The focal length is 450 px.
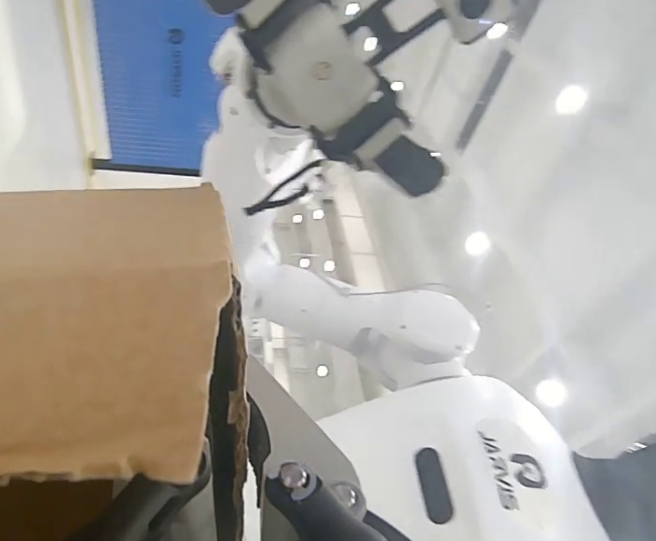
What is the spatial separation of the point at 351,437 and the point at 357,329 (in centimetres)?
19.2

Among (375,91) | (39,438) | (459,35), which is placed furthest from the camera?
(459,35)

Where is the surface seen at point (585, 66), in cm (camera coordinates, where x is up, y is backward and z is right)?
(173.9, -459.5, 220.4)

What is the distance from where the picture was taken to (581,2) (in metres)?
4.68

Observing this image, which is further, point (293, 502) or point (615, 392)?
point (615, 392)

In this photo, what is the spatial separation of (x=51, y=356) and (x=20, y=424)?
12 millimetres

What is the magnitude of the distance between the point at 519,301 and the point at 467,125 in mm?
2168

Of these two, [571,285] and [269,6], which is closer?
[269,6]

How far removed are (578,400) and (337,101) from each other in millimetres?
4707

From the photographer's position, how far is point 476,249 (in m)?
5.50

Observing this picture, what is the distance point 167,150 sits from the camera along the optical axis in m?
3.29

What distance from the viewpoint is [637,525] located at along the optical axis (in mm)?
458

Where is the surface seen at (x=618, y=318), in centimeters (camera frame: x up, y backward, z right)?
(-41.0, -405.6, 236.1)

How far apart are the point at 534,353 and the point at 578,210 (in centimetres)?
133.8

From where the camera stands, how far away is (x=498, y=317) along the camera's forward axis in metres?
5.12

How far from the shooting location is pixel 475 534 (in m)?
0.35

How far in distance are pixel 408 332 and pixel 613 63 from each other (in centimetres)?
473.8

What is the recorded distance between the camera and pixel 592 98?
178.14 inches

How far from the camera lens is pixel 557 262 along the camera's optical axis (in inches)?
182.04

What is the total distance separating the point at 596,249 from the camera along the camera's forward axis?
4.32 metres

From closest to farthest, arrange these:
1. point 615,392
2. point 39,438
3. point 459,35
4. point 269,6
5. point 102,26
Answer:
point 39,438 < point 269,6 < point 459,35 < point 102,26 < point 615,392

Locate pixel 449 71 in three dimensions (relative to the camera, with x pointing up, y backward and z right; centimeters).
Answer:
(232.6, -611.3, 140.0)
